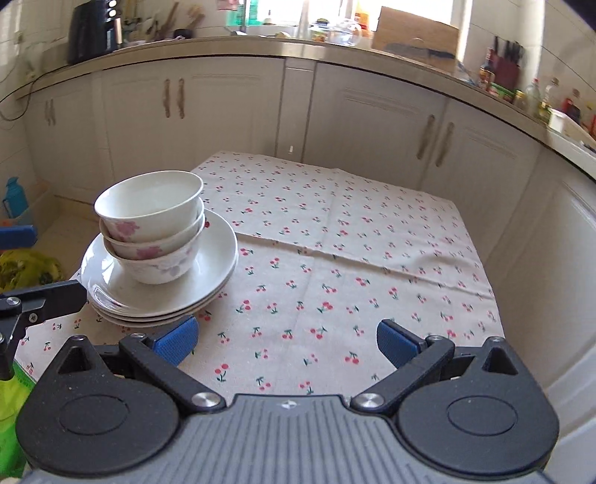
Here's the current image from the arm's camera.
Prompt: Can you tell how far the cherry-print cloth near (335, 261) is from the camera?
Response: 14.0 inches

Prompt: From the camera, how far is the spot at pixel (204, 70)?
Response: 27.3 inches

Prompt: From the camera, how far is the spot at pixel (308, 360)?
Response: 9.6 inches

